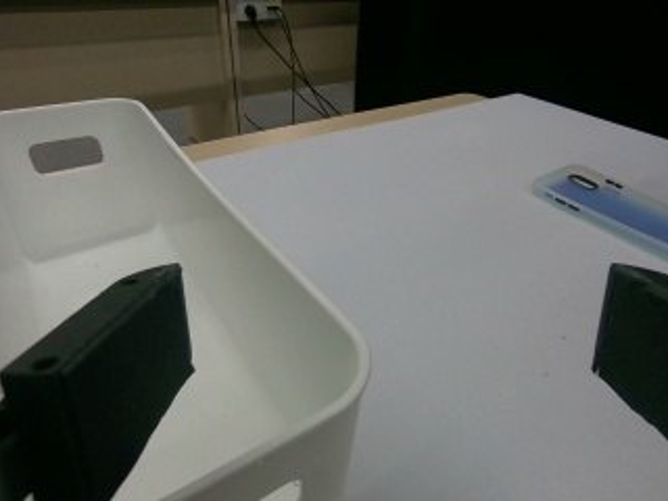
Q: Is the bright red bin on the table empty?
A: The bin is white, not red.
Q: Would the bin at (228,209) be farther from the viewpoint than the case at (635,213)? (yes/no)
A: no
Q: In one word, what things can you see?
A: Bin, case, table, cables, socket, gripper
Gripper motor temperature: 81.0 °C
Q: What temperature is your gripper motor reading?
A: 81.0 °C
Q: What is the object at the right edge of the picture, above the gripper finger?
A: It is a phone case with a clear edge and a blue back.
